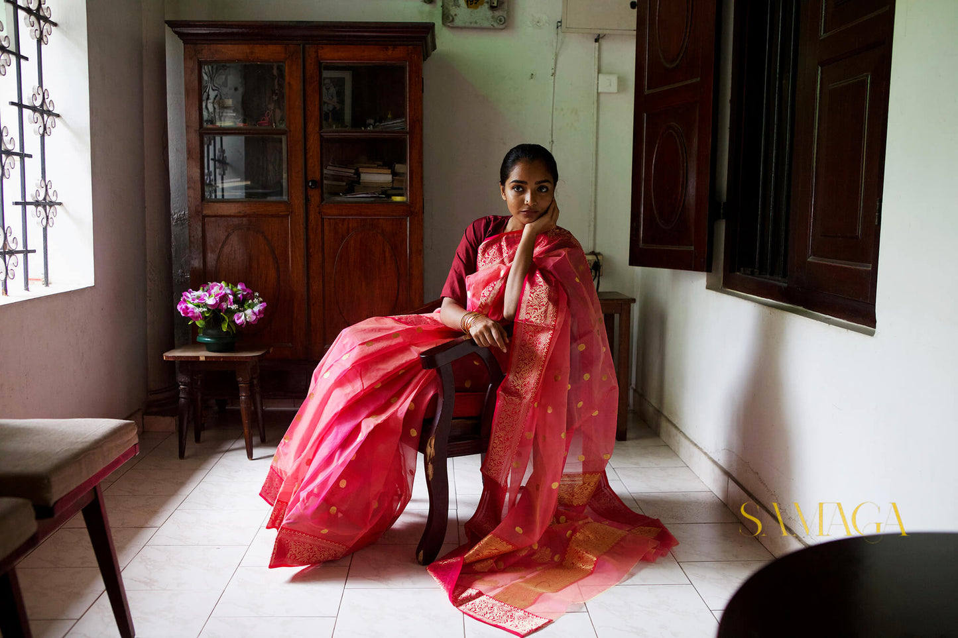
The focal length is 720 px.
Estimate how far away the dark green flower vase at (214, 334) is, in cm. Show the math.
Endpoints: (196, 337), (235, 337)
Actual span ≈ 18.1 cm
Span in the image = 235 − 196 = 39 px
Depth = focal length × actual span / span in the image = 720 × 18.1 / 39 = 334.2 cm
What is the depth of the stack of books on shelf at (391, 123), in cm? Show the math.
Endpoints: (373, 125), (406, 124)
Actual span ≈ 16.9 cm
Span in the image = √((406 − 373)² + (125 − 124)²) = 33 px
Depth = focal length × actual span / span in the image = 720 × 16.9 / 33 = 368.7 cm
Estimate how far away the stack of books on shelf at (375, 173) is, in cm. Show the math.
Endpoints: (358, 171), (392, 175)
Actual span ≈ 18.0 cm
Span in the image = √((392 − 358)² + (175 − 171)²) = 34 px
Depth = focal length × actual span / span in the image = 720 × 18.0 / 34 = 381.2 cm
